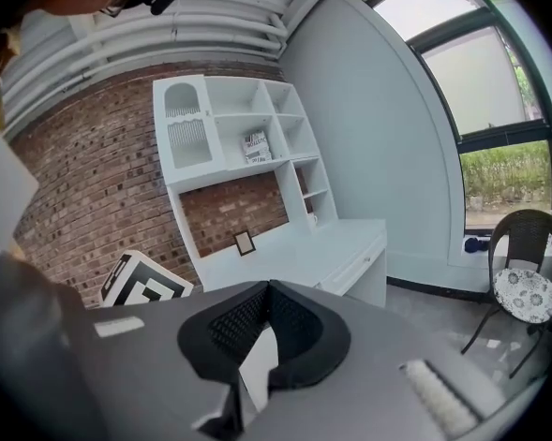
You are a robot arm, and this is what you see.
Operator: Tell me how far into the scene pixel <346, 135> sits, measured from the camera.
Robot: around 0.95 metres
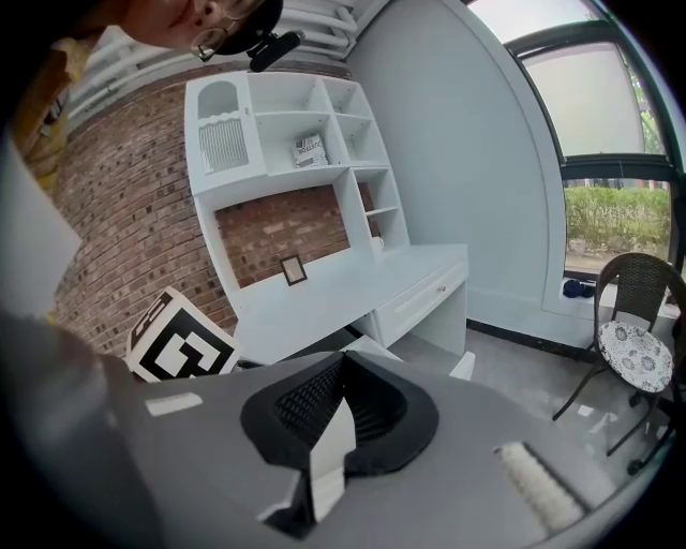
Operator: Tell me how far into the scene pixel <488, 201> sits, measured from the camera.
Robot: around 0.66 metres
